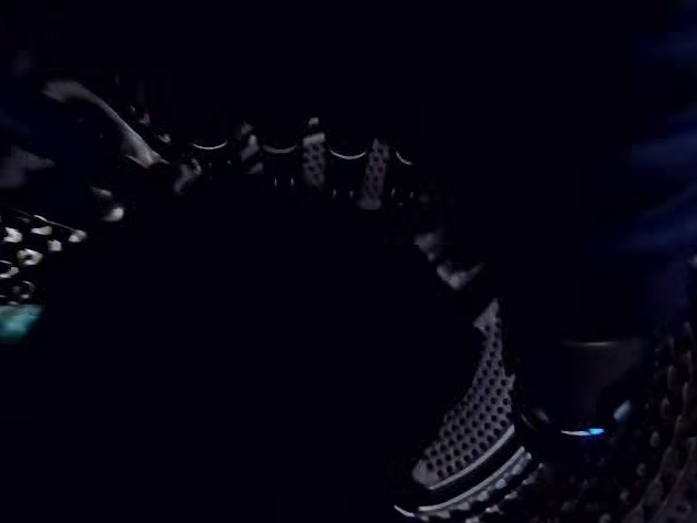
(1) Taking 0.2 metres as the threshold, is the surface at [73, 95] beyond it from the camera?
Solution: Nope
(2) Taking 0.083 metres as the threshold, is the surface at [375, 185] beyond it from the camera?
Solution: Yep
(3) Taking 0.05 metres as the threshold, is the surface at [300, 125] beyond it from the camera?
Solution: Yep
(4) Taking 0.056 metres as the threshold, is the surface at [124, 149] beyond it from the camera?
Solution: Yep
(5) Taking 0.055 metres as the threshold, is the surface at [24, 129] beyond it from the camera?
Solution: Yep
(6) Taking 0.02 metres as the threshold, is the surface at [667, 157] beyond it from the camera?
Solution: Yep
